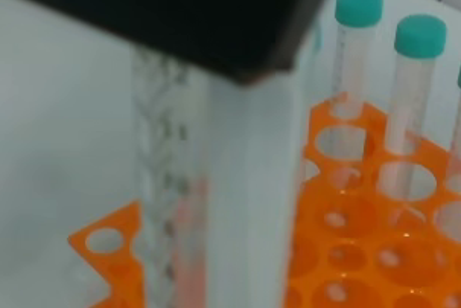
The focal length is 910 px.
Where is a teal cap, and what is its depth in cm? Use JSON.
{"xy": [419, 38], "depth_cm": 39.3}
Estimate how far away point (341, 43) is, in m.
0.43
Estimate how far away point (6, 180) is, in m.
0.51
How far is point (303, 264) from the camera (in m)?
0.39
